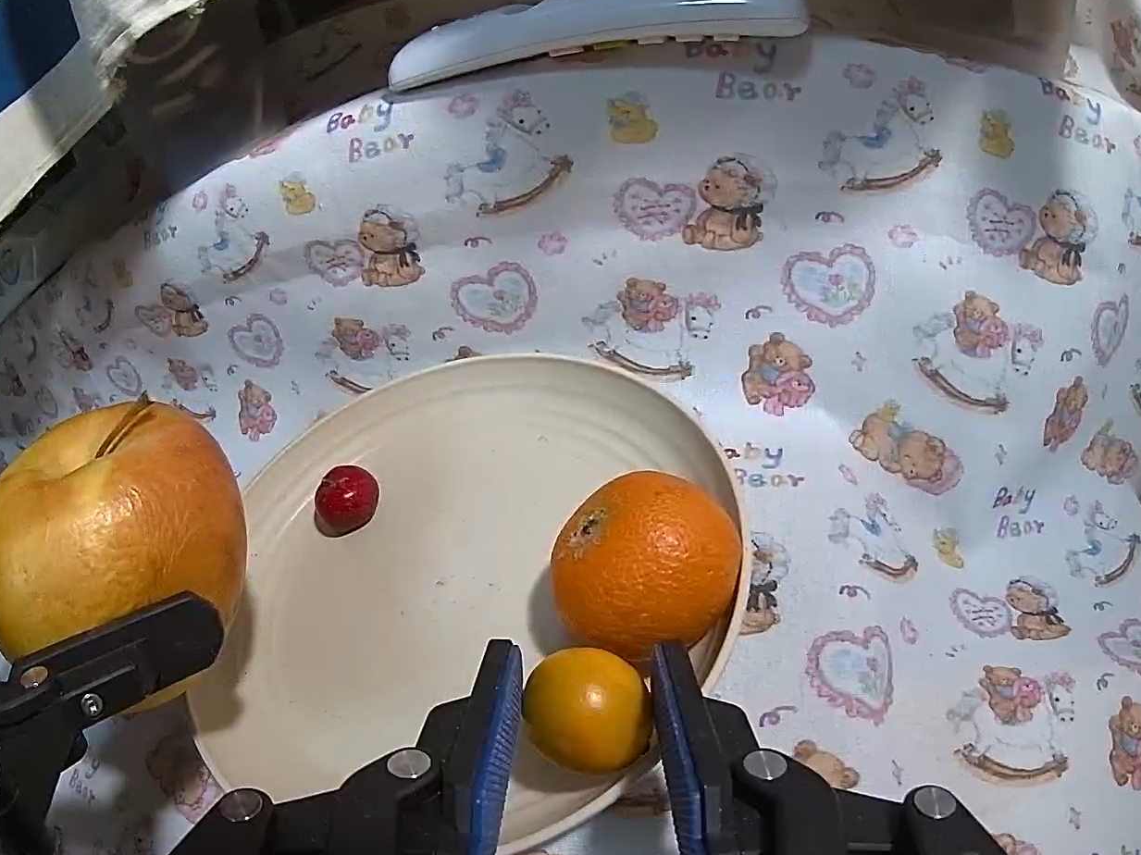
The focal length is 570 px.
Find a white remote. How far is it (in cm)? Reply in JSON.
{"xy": [596, 25], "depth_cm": 12.4}
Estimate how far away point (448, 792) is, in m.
0.07
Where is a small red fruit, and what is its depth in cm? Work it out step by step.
Position in the image: (346, 499)
Edges: (347, 464), (347, 535)
Size in the image = 535 - 464 = 71 px
True size ≈ 2.8 cm
Depth = focal length · true size / size in the image = 570 · 2.8 / 71 = 22.5 cm
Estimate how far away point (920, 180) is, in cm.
15.1
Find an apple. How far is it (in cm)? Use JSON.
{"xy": [110, 525], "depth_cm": 9.1}
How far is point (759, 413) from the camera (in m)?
0.22
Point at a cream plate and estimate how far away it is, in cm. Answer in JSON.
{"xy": [420, 589], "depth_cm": 18.8}
